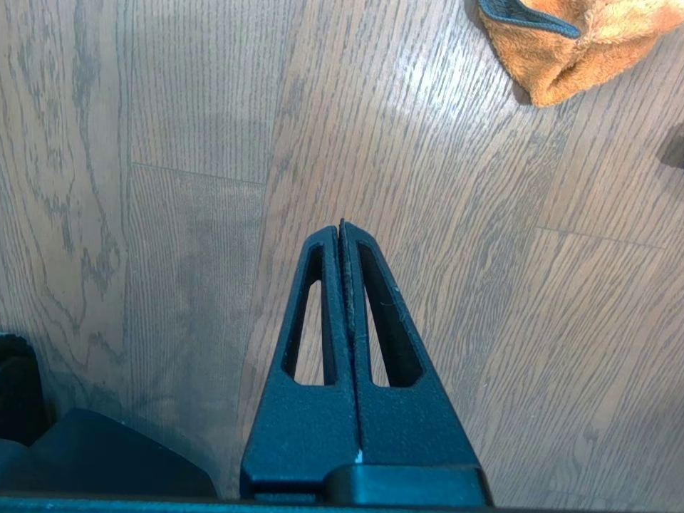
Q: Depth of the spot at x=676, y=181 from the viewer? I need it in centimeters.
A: The depth is 43.5 cm.
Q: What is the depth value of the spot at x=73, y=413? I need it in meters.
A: About 0.462 m from the camera.
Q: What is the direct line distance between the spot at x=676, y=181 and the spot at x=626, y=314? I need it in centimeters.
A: About 13.6 cm, straight-line.
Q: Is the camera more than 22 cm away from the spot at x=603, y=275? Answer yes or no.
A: yes
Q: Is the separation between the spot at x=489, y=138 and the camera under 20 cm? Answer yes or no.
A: no
